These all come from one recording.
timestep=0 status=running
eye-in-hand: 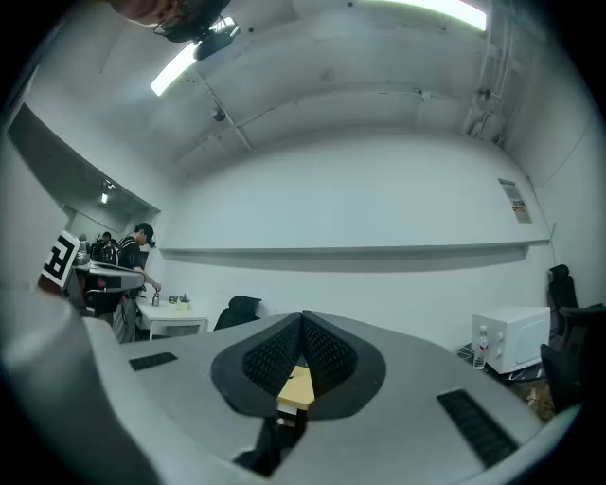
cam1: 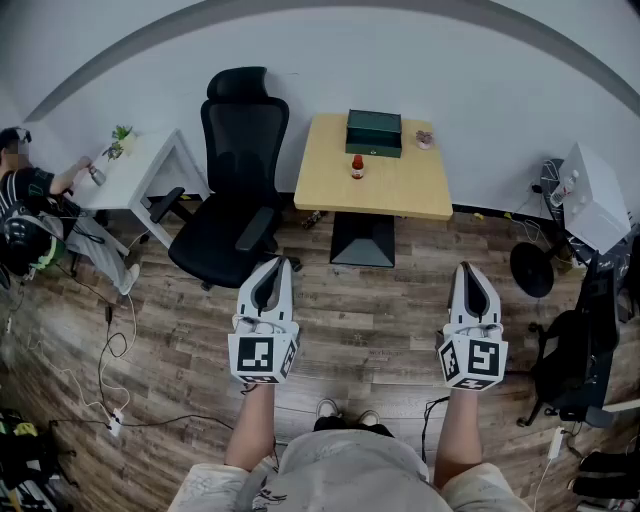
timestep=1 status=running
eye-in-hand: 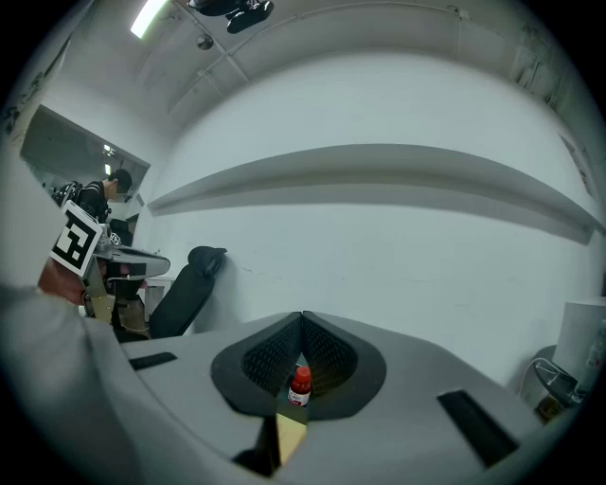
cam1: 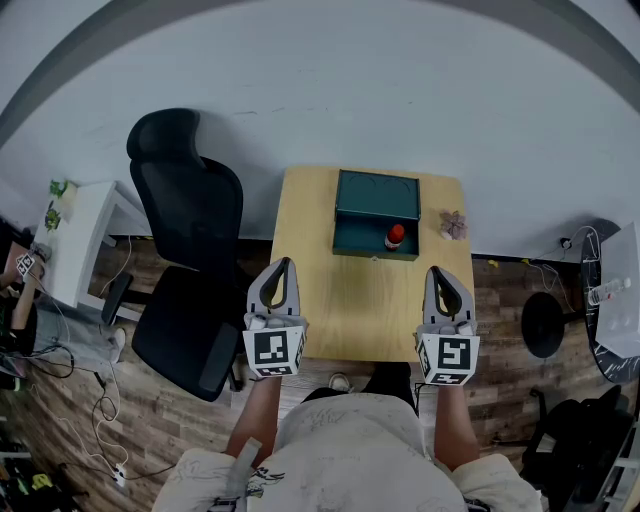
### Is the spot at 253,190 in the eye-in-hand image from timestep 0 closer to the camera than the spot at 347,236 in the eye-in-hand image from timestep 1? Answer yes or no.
No

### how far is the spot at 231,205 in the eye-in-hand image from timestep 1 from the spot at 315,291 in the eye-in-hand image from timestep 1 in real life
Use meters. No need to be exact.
Roughly 0.7 metres

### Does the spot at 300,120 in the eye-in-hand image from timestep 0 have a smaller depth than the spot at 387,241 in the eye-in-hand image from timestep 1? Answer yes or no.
No

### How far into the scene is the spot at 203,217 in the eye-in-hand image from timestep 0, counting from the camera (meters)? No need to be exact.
Roughly 1.6 metres

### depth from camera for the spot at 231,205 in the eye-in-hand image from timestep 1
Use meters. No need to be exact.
Roughly 0.8 metres

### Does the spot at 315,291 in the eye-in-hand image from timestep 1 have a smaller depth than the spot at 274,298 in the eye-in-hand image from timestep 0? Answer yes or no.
Yes

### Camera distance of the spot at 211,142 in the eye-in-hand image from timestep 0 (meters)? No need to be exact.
Roughly 1.8 metres

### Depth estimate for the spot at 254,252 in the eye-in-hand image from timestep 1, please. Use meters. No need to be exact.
Roughly 0.7 metres

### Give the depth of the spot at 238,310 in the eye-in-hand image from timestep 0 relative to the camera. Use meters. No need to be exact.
Roughly 1.1 metres

